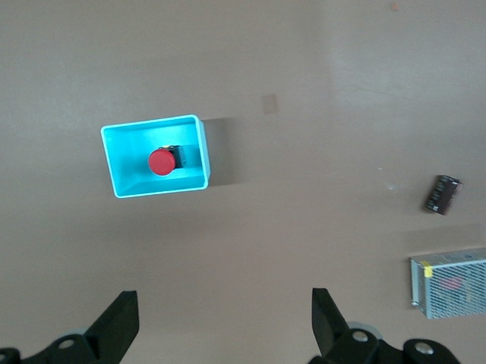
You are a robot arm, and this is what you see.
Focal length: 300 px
Operator: Judged from the camera's view, is the sentence 'the red button seen at <161, 159> is not on the gripper's right' true or false? Format: JSON
Robot: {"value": "true"}
Operator: Of the two upright gridlines in a rule-of-thirds overlay, which one, right or left, is closer to the light blue bin seen at <129, 143>? Format: JSON
Robot: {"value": "left"}
Operator: Does hugging the left side of the frame give less or more clearance from the red button seen at <161, 159> than hugging the right side? Format: JSON
Robot: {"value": "less"}
